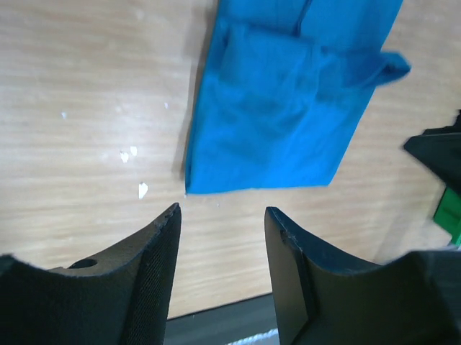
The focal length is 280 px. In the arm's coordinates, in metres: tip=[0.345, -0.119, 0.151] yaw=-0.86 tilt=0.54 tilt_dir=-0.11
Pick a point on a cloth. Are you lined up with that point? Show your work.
Cloth: pixel (295, 68)
Spot straight below the gripper: (164, 125)
Gap right in the picture ~ 0.121 m
Gap up in the picture ~ 0.047 m
Picture right, in the arm's axes = (cos(yaw), sin(yaw)) = (cos(-0.86), sin(-0.86)) = (0.652, -0.758)
Picture up, in the arm's axes = (-sin(yaw), cos(yaw)) = (0.758, 0.652)
Move = gap right * picture right + gap up * picture up = 0.121 * (0.652, -0.758) + 0.047 * (0.758, 0.652) = (0.115, -0.061) m
Target = tip + move = (0.345, -0.119) + (0.115, -0.061) = (0.460, -0.180) m
Distance to move = sqrt(0.115**2 + (-0.061)**2) = 0.130 m
Lined up (within 0.02 m)? 0.130 >= 0.02, so no
